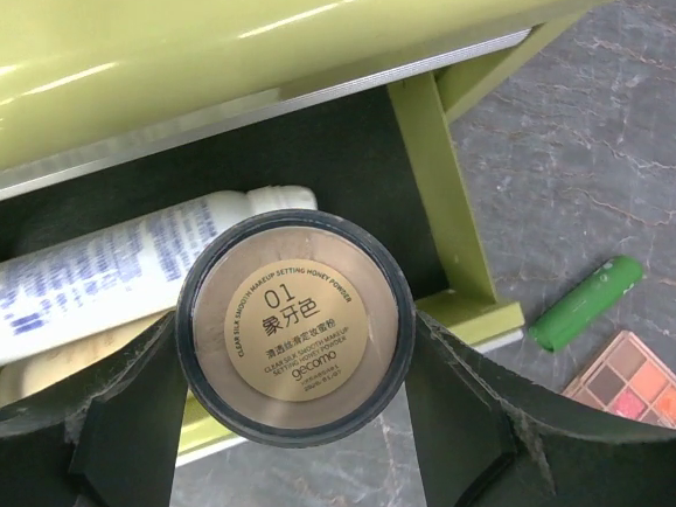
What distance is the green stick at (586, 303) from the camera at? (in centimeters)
It's about 28.3 cm away.
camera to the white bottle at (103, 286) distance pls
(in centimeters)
Somewhere near 20.2 cm.
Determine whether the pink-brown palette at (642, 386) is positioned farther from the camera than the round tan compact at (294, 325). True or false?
true
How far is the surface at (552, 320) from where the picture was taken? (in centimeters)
It's about 28.3 cm away.
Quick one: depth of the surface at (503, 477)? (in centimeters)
Estimated at 7.5 cm.
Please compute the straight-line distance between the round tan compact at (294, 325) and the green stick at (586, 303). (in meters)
Somewhere around 0.215 m.
